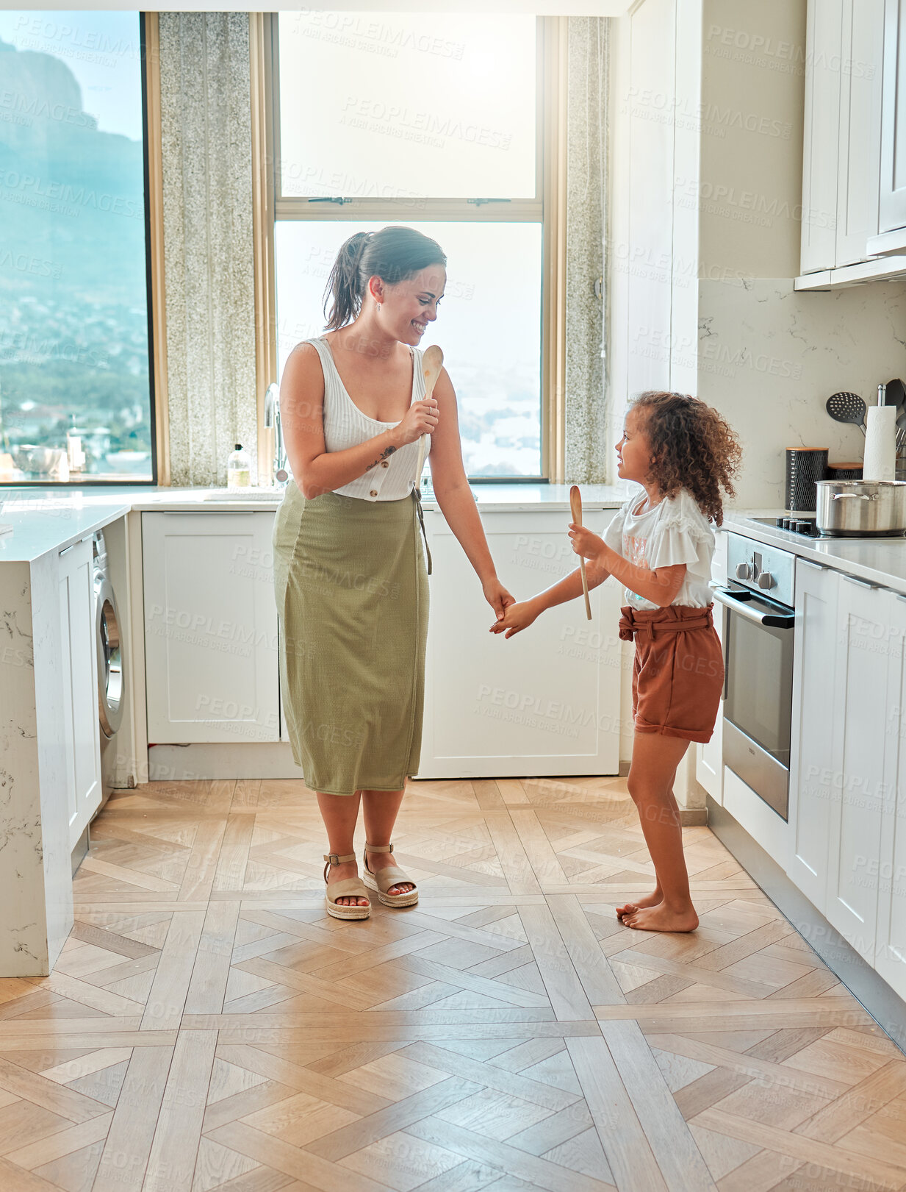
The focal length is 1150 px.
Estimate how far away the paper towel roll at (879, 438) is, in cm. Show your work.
Edge pixels: (881, 405), (878, 480)
True size parallel to the image plane ≈ 17.5 cm
Size in the image = √((881 − 878)² + (480 − 405)²) = 75 px
Distance from the camera = focal length × true size / size in the image = 1150 × 17.5 / 75 = 268.3 cm
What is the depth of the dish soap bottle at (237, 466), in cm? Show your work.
Edge pixels: (238, 443), (239, 488)
True size parallel to the image plane ≈ 14.7 cm
Size in the image = √((239 − 238)² + (488 − 443)²) = 45 px
Distance from the camera = focal length × true size / size in the image = 1150 × 14.7 / 45 = 375.7 cm
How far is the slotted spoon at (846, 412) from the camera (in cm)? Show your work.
Edge pixels: (825, 408), (867, 408)
True size parallel to the image plane ≈ 10.8 cm
Size in the image = 867 − 825 = 42 px
Distance from the camera = focal length × true size / size in the image = 1150 × 10.8 / 42 = 295.7 cm
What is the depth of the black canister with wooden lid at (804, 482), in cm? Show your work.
Edge pixels: (804, 447), (804, 510)
True size parallel to the image plane ≈ 16.3 cm
Size in the image = 510 − 447 = 63 px
Distance from the camera = focal length × true size / size in the image = 1150 × 16.3 / 63 = 297.5 cm
